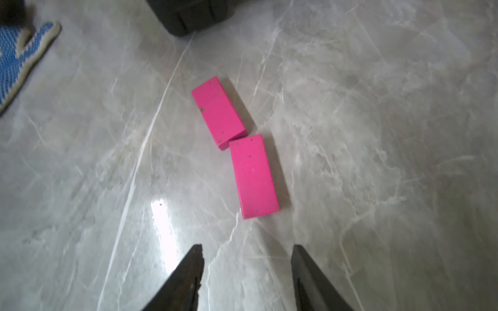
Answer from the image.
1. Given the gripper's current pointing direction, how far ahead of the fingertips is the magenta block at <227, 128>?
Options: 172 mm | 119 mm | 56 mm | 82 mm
82 mm
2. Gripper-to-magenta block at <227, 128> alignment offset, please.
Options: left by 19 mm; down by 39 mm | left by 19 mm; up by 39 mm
left by 19 mm; up by 39 mm
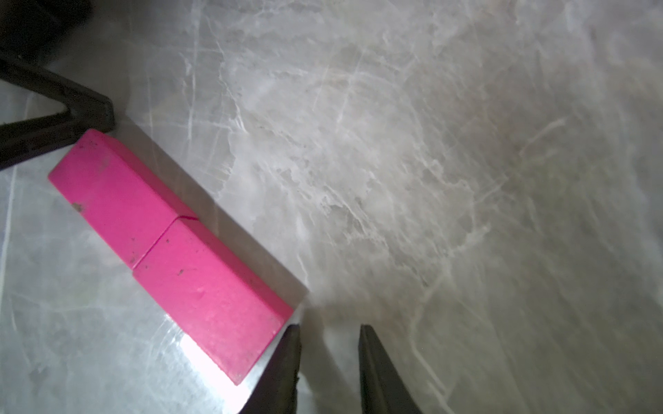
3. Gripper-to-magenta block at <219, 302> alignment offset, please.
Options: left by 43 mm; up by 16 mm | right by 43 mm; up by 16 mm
left by 43 mm; up by 16 mm
